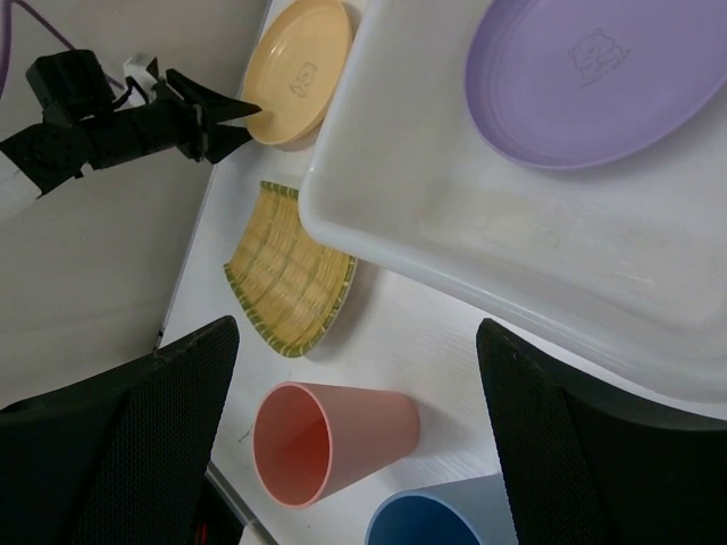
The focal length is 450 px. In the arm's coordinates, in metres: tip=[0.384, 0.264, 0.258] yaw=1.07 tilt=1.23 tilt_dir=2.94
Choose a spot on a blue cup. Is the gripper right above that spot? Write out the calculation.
Blue cup: pixel (466, 511)
Where the gripper would land: (572, 357)
Error right in the image ~ -0.029 m
Error up in the image ~ -0.085 m
Image right, in the arm's axes = (cos(yaw), sin(yaw)) = (cos(1.07), sin(1.07)) = (0.480, 0.877)
Image up, in the arm's axes = (-sin(yaw), cos(yaw)) = (-0.877, 0.480)
Move = error right * image right + error up * image up = -0.029 * (0.480, 0.877) + (-0.085) * (-0.877, 0.480) = (0.061, -0.066) m
Goal = tip + move = (0.384, 0.264) + (0.061, -0.066) = (0.445, 0.198) m
Length of the move = sqrt(0.061**2 + (-0.066)**2) = 0.090 m
Lined up (within 0.02 m)? 0.090 >= 0.02, so no
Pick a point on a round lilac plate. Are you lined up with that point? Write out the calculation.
Round lilac plate: pixel (576, 84)
Where the gripper would land: (572, 357)
Error right in the image ~ 0.029 m
Error up in the image ~ 0.213 m
Image right, in the arm's axes = (cos(yaw), sin(yaw)) = (cos(1.07), sin(1.07)) = (0.480, 0.877)
Image up, in the arm's axes = (-sin(yaw), cos(yaw)) = (-0.877, 0.480)
Move = error right * image right + error up * image up = 0.029 * (0.480, 0.877) + 0.213 * (-0.877, 0.480) = (-0.173, 0.128) m
Goal = tip + move = (0.384, 0.264) + (-0.173, 0.128) = (0.211, 0.392) m
Length of the move = sqrt((-0.173)**2 + 0.128**2) = 0.215 m
Lined up (within 0.02 m)? 0.215 >= 0.02, so no
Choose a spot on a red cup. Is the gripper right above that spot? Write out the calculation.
Red cup: pixel (319, 460)
Where the gripper would land: (572, 357)
Error right in the image ~ -0.185 m
Error up in the image ~ -0.081 m
Image right, in the arm's axes = (cos(yaw), sin(yaw)) = (cos(1.07), sin(1.07)) = (0.480, 0.877)
Image up, in the arm's axes = (-sin(yaw), cos(yaw)) = (-0.877, 0.480)
Move = error right * image right + error up * image up = -0.185 * (0.480, 0.877) + (-0.081) * (-0.877, 0.480) = (-0.018, -0.201) m
Goal = tip + move = (0.384, 0.264) + (-0.018, -0.201) = (0.366, 0.063) m
Length of the move = sqrt((-0.018)**2 + (-0.201)**2) = 0.202 m
Lined up (within 0.02 m)? 0.202 >= 0.02, so no
